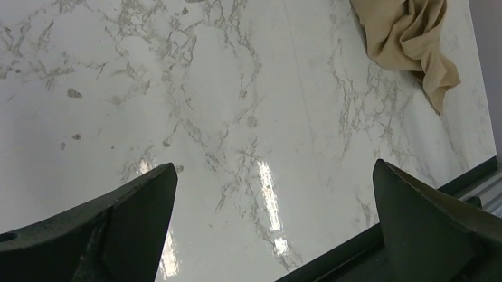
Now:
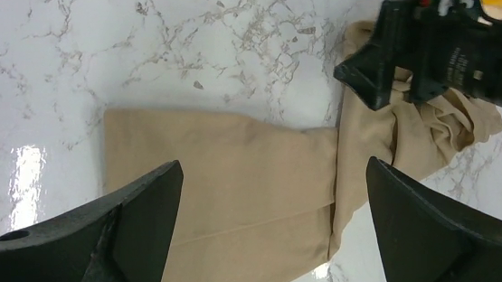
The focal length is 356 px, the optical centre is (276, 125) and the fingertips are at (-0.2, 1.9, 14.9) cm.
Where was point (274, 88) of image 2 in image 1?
[173, 74]
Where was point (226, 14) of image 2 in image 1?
out of view
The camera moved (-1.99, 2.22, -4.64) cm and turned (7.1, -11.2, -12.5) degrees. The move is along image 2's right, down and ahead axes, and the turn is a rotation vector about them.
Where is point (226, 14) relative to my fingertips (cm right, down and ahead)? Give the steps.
Match in image 1: out of view, so can't triangulate
Estimated depth ≈ 36.7 cm
Right of the camera ≈ -5.1 cm
Down from the camera ≈ -11.6 cm
From the fingertips = (right, down, depth) - fingertips = (-5.1, -11.6, 36.7) - (-0.2, 1.9, 14.9) = (-4.9, -13.5, 21.8) cm
Between the fingers? no
